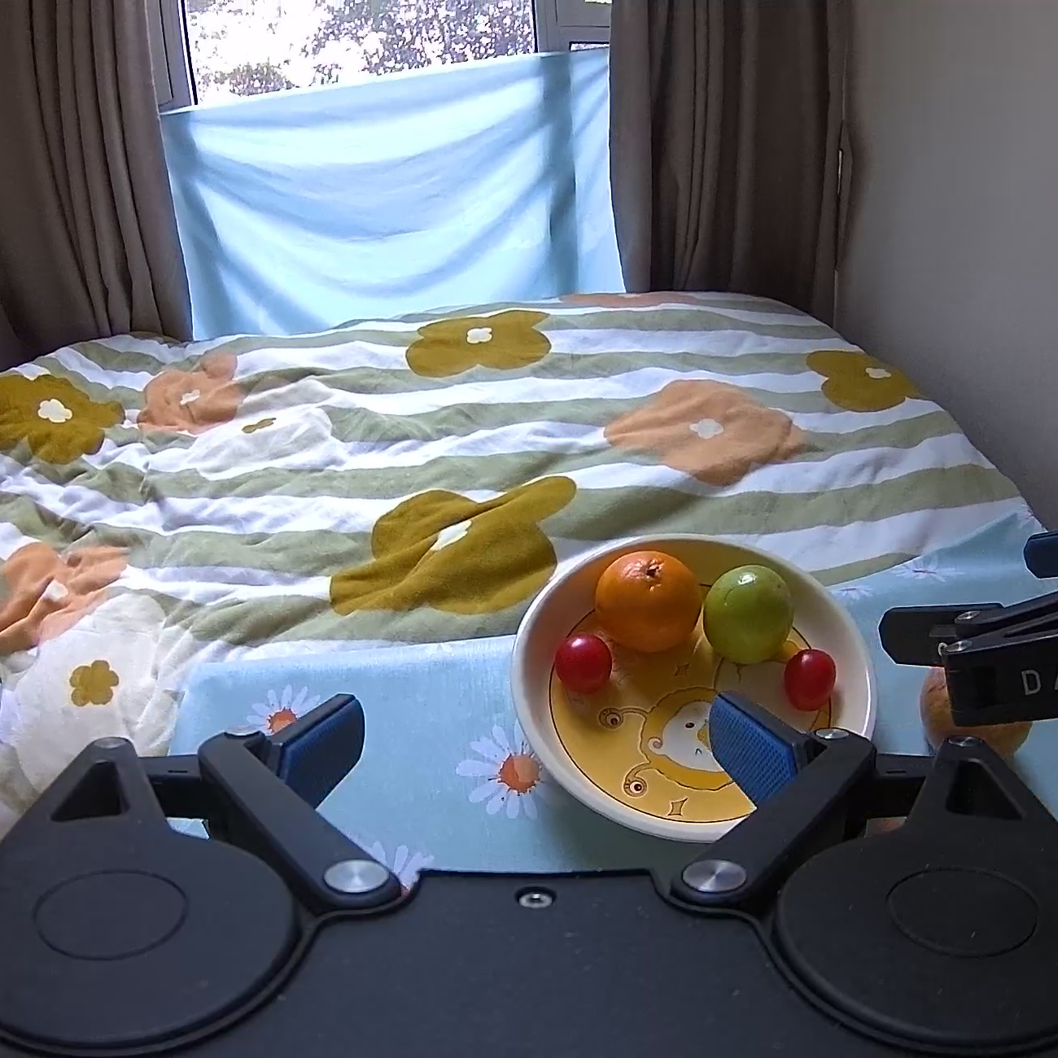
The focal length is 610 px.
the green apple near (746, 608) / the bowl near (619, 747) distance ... 4.0 inches
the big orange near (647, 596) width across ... 2.3 inches
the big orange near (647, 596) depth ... 12.8 inches
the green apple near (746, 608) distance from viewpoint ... 12.4 inches
